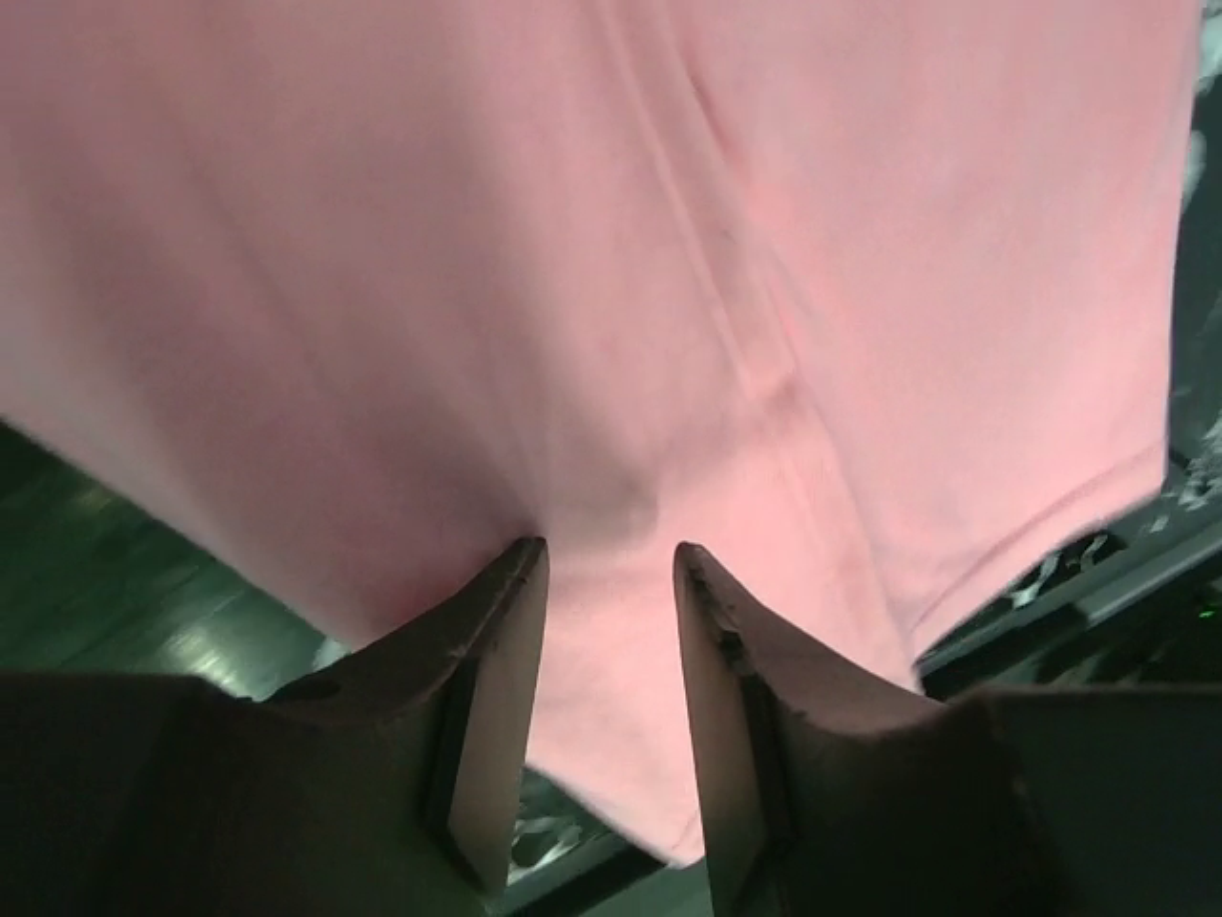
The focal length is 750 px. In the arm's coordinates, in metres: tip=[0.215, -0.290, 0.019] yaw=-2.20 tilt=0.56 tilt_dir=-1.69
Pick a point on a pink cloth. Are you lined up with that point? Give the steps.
Pink cloth: pixel (388, 287)
Going straight down, the gripper lands at: (586, 539)
Offset right in the image: about -0.030 m
Offset up in the image: about 0.058 m
Image right, in the arm's axes = (cos(yaw), sin(yaw)) = (cos(-2.20), sin(-2.20)) = (-0.589, -0.808)
Image up, in the arm's axes = (-sin(yaw), cos(yaw)) = (0.808, -0.589)
Move = offset right * image right + offset up * image up = -0.030 * (-0.589, -0.808) + 0.058 * (0.808, -0.589) = (0.065, -0.010) m
Goal = tip + move = (0.215, -0.290) + (0.065, -0.010) = (0.280, -0.300) m
Length of the move = sqrt(0.065^2 + (-0.010)^2) = 0.066 m
Lined up (within 0.02 m)? 0.066 >= 0.02, so no
